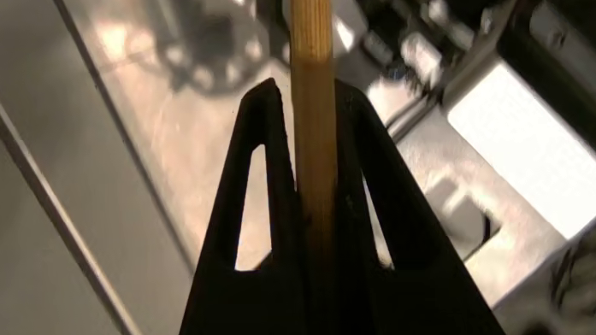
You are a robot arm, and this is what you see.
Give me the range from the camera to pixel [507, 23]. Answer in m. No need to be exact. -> 0.39
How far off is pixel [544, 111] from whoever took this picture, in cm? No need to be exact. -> 38
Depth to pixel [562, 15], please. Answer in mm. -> 401
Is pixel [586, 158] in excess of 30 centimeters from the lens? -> yes
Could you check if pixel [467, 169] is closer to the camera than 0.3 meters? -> no
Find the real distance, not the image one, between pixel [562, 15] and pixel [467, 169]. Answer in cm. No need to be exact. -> 13
